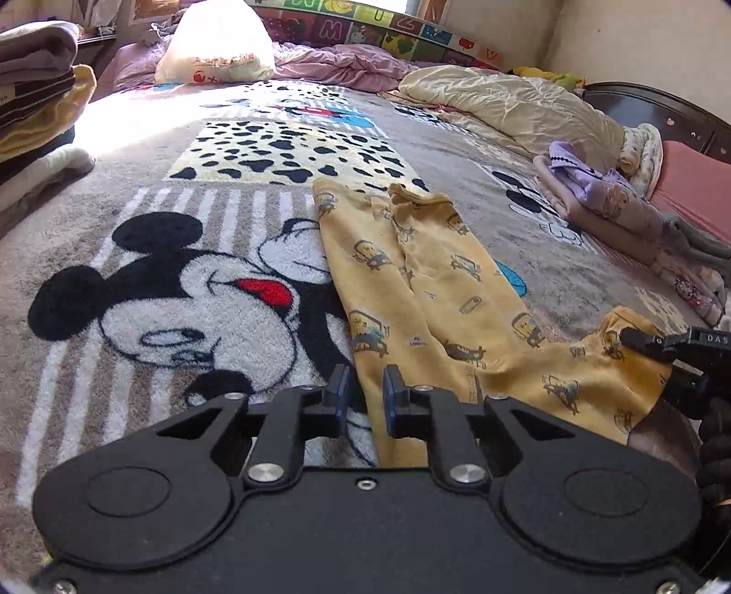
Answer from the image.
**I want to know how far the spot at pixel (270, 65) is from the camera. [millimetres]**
about 869 millimetres

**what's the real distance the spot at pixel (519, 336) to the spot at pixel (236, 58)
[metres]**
about 1.006 metres

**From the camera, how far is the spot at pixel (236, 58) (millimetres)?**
about 753 millimetres

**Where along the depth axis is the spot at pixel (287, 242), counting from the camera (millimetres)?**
about 252 millimetres

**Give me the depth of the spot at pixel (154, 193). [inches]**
about 10.4 inches

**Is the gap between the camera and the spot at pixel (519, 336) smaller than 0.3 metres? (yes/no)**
yes

